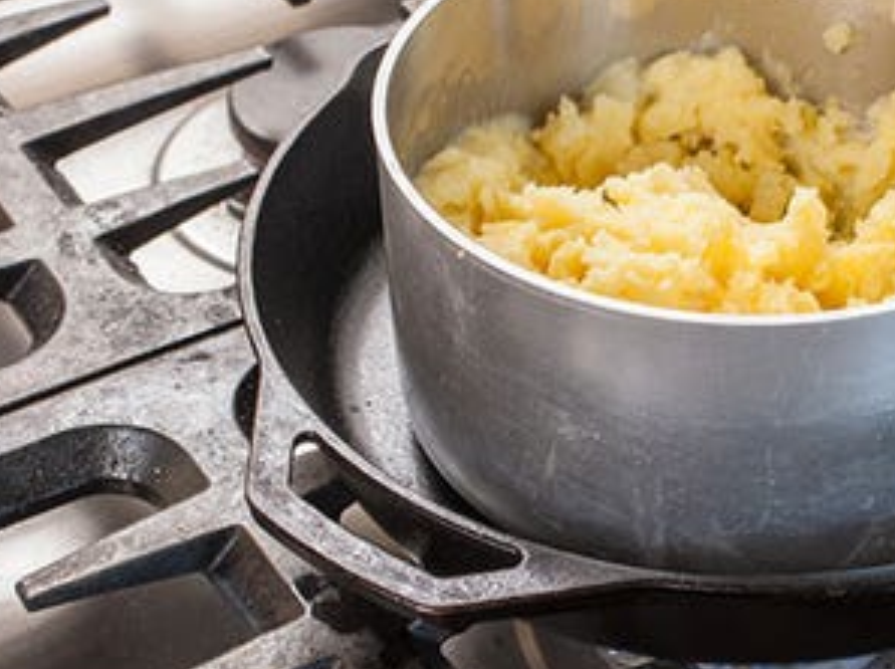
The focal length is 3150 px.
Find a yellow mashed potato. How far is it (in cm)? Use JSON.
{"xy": [724, 194], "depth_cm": 96.6}
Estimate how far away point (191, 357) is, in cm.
94.7
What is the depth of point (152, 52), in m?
1.148
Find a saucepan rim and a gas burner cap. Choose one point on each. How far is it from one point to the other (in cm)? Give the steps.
Saucepan rim: at (739, 320), depth ≈ 79.0 cm
Gas burner cap: at (296, 82), depth ≈ 108.8 cm
Gap across the image ≈ 17.0 cm
Depth gap = 108.8 − 79.0 = 29.8 cm
Total distance = √(gap across the image² + depth gap²) = √(17.0² + 29.8²) = 34.3 cm
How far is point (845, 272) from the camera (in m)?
0.889
